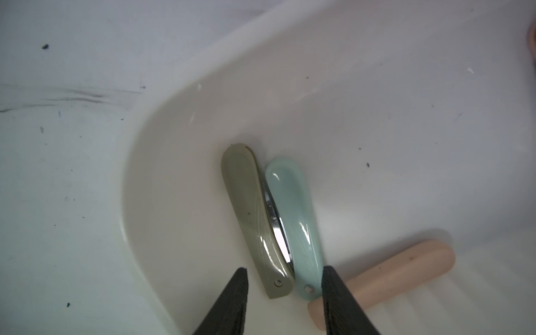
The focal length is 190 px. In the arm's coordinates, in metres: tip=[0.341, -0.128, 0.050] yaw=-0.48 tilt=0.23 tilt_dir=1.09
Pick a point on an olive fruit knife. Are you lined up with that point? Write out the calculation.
Olive fruit knife: at (249, 208)
Where the gripper would land: (276, 247)
Error right in the picture ≈ -0.015 m
Error up in the picture ≈ 0.024 m
Picture right, in the arm's axes = (cos(yaw), sin(yaw)) = (cos(-0.48), sin(-0.48)) = (0.887, -0.462)
Picture up, in the arm's axes = (-sin(yaw), cos(yaw)) = (0.462, 0.887)
Move = error right * picture right + error up * picture up = -0.015 * (0.887, -0.462) + 0.024 * (0.462, 0.887) = (-0.002, 0.028) m
Goal = tip + move = (0.341, -0.128) + (-0.002, 0.028) = (0.339, -0.100) m
Distance to move = sqrt((-0.002)^2 + 0.028^2) = 0.028 m
Lined up (within 0.02 m)? 0.028 >= 0.02, so no
